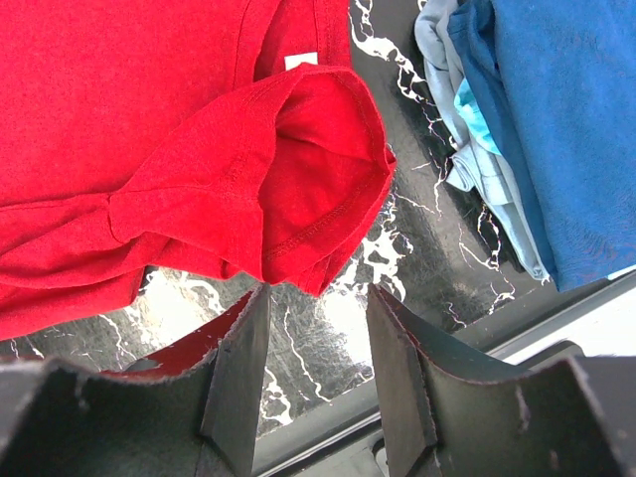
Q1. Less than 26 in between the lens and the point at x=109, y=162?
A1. yes

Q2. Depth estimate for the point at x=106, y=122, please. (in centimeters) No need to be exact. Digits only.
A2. 27

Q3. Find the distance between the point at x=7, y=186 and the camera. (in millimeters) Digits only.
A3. 266

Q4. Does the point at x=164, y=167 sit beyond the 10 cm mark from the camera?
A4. yes

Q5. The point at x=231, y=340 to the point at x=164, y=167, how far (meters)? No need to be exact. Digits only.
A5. 0.17

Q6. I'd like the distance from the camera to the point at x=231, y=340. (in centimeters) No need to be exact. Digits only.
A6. 9

